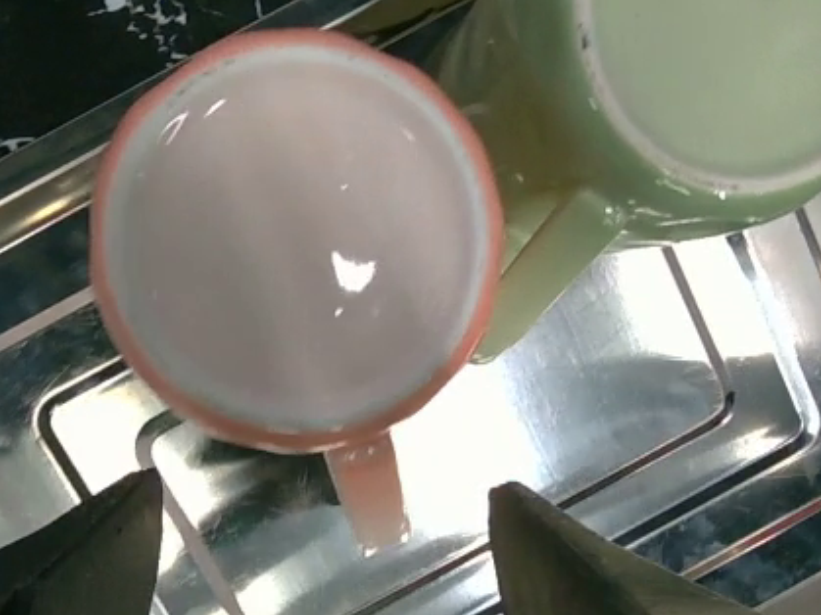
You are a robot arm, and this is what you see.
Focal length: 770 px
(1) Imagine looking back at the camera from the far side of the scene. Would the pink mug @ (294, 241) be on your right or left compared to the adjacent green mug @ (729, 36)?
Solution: Right.
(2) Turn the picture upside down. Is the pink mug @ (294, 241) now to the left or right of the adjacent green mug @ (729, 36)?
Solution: Right.
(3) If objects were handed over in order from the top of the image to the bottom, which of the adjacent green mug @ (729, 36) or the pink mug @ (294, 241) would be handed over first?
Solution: The adjacent green mug.
